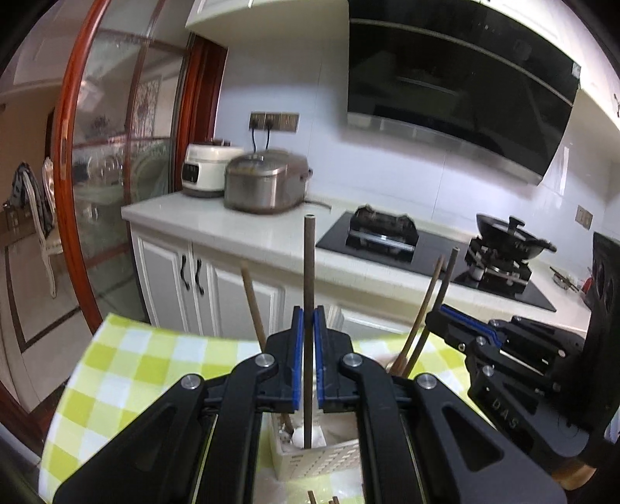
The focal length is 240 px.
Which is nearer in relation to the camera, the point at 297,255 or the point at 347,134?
the point at 297,255

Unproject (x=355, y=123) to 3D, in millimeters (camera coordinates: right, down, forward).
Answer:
(190, -532, 854)

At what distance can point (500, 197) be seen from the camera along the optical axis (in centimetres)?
80.7

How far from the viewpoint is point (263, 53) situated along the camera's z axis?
88.1 cm

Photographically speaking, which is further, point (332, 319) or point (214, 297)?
point (214, 297)

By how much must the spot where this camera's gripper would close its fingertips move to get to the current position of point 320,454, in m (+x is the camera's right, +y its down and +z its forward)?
(0.009, 0.120, 0.008)

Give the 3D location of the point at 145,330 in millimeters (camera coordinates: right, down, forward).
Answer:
(-309, 143, 360)

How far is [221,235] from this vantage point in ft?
1.940

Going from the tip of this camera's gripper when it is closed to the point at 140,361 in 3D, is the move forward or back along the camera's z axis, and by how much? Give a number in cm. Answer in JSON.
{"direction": "forward", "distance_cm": 16.7}

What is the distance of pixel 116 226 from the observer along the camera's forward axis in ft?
2.777

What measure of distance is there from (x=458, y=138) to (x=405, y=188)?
0.331 m

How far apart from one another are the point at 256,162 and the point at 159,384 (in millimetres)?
686

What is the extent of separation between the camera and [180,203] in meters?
0.833

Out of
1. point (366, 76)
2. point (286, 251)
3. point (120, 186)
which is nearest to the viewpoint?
point (286, 251)

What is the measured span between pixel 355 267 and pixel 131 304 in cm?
121.7

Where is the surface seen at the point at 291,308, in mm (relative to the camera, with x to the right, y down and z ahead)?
(-46, 141, 632)

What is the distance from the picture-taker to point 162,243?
0.713m

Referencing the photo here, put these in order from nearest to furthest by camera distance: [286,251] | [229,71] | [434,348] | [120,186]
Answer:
[434,348]
[286,251]
[120,186]
[229,71]

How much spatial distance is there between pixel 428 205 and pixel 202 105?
1257mm

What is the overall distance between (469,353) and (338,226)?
663 millimetres

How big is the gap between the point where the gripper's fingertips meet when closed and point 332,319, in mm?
494

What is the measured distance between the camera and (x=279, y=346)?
9.1cm

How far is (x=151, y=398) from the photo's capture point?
0.804ft

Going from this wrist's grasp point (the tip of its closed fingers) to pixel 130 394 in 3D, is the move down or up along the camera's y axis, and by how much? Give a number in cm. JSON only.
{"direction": "down", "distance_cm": 17.3}

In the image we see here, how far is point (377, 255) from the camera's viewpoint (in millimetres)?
598

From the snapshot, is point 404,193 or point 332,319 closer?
point 332,319

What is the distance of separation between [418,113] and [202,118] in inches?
41.94
